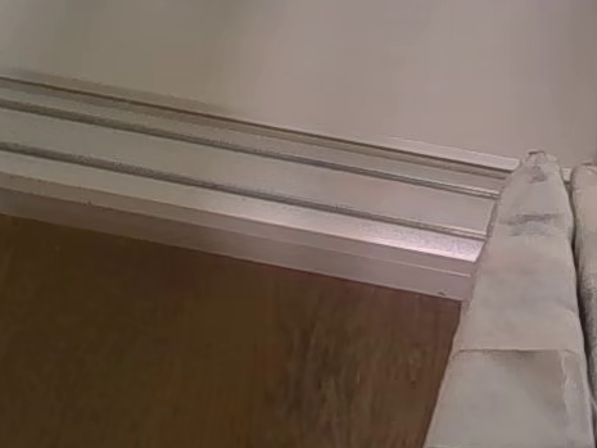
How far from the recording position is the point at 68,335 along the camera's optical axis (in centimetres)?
72.2

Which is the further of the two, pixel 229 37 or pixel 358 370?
pixel 229 37

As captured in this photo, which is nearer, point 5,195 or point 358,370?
point 358,370

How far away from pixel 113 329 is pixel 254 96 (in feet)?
0.728

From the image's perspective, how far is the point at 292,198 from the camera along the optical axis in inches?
26.84

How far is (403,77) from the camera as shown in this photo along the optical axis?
714 mm

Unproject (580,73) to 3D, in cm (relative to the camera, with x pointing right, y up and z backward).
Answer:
(24.5, 13.2, -69.2)

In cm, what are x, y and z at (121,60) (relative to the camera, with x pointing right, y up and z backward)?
(-14.4, 13.8, -75.6)

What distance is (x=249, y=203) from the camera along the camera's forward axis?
687 mm

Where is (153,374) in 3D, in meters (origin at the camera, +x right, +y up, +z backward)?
(-0.110, -0.120, -0.698)

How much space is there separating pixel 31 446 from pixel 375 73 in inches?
15.74

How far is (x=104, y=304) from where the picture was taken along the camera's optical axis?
0.730 metres

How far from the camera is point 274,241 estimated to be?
2.254ft

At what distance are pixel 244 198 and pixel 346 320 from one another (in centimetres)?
12.9

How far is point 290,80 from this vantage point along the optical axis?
72.7 cm

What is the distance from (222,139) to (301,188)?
8.0cm

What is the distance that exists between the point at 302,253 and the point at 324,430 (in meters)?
0.143

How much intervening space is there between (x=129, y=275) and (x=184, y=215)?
7.8cm

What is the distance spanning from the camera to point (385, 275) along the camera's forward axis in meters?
0.692

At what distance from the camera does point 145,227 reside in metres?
0.735
